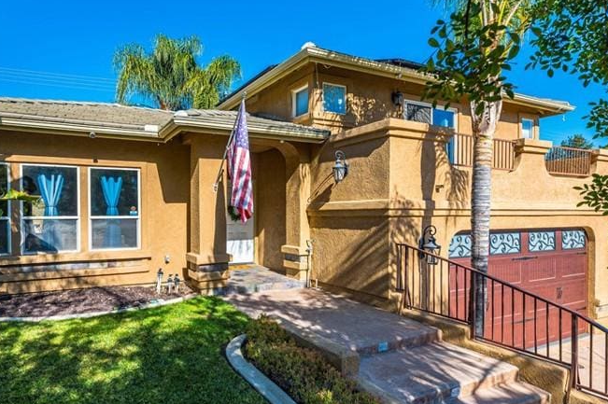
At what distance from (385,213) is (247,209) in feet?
9.39

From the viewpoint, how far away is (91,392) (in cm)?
380

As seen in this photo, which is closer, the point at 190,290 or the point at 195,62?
the point at 190,290

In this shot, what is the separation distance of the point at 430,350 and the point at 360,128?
4.80 meters

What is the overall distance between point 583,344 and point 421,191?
720cm

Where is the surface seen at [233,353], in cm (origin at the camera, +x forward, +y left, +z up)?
(515, 104, -216)

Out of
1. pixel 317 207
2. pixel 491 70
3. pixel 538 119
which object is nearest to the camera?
pixel 491 70

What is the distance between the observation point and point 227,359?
5.00 m

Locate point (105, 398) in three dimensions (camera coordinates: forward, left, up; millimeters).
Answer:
(3727, 2202, -2179)

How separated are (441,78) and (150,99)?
2359 centimetres

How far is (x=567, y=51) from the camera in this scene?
217 inches

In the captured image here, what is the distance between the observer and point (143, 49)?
76.0ft

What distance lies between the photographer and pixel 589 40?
5.36m

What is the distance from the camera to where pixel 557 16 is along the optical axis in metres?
5.90

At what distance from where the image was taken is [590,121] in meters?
5.42

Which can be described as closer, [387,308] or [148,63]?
[387,308]

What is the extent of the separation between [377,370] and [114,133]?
7.04 metres

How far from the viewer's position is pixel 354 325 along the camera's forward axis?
6.89 m

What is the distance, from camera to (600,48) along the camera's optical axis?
14.4ft

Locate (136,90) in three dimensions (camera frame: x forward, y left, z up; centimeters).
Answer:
(2311, 1099, 731)

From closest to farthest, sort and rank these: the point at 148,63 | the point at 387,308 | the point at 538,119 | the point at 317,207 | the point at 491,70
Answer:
the point at 491,70, the point at 387,308, the point at 317,207, the point at 538,119, the point at 148,63

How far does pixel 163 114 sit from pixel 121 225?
170 inches

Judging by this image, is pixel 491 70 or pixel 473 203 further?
pixel 473 203
